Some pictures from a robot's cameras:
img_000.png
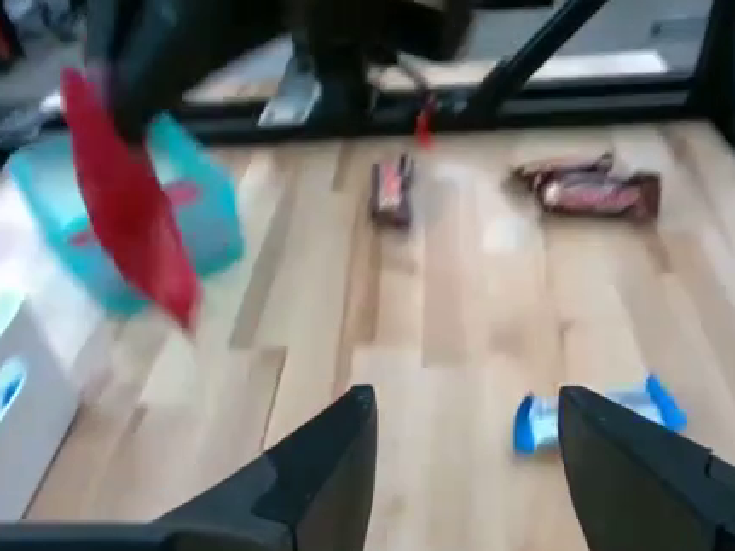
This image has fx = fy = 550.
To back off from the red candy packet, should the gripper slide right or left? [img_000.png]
Right.
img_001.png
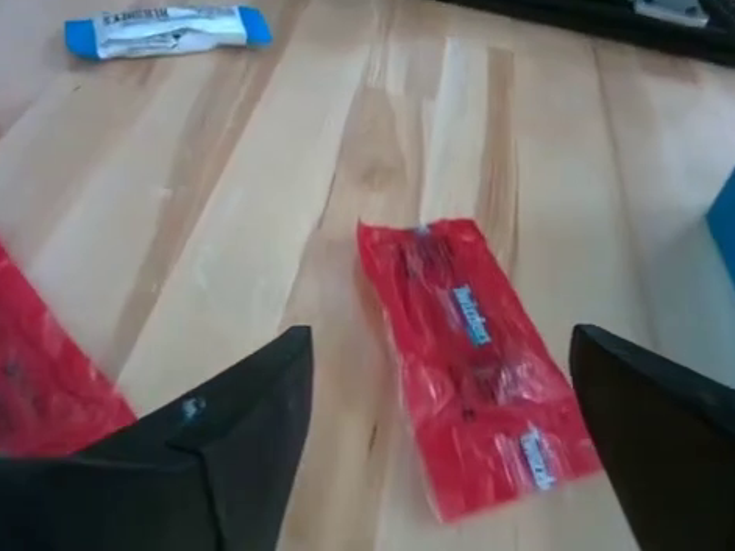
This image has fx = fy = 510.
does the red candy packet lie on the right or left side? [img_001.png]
Right.
